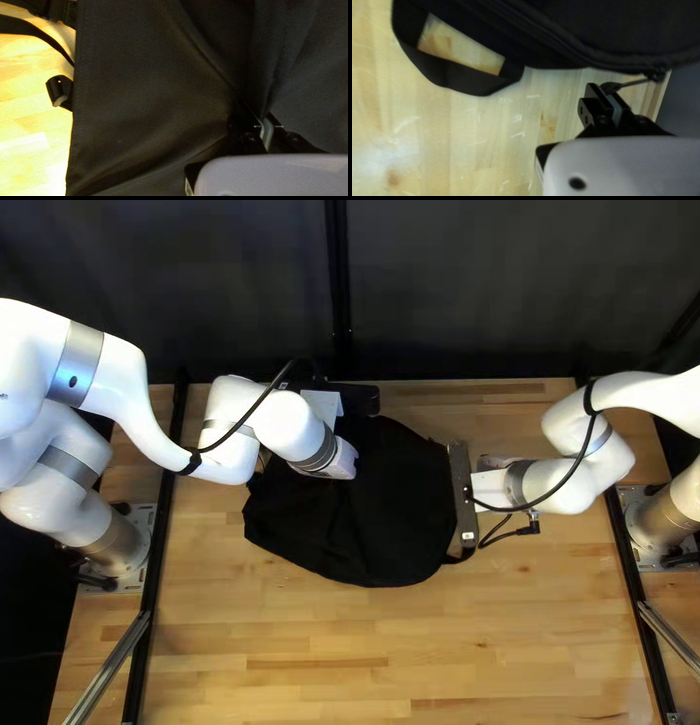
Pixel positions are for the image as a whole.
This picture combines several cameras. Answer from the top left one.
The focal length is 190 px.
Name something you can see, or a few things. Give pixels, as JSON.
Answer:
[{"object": "buckle", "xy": [58, 91]}]

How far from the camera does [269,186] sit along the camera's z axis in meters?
0.07

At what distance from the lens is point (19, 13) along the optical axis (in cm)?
25.2

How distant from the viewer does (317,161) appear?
78 millimetres

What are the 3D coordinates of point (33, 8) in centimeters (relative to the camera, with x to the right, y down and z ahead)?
(-18.0, -12.2, 24.7)

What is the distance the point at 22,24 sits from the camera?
25.4cm

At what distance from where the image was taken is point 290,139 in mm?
113

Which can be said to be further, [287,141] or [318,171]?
[287,141]

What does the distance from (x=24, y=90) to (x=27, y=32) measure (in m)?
0.08

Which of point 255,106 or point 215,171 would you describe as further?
point 255,106

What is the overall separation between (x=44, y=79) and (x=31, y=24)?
0.242 ft

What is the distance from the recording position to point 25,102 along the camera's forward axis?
276 millimetres

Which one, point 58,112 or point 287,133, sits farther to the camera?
point 58,112

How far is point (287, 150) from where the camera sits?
0.361ft

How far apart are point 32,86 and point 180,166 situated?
24.4cm

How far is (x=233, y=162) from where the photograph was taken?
0.257ft

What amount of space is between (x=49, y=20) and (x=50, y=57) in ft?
0.16

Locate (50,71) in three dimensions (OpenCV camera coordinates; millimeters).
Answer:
(-174, -44, 273)
